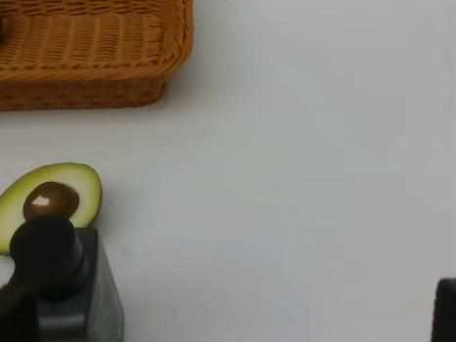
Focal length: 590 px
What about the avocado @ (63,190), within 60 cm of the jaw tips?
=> yes
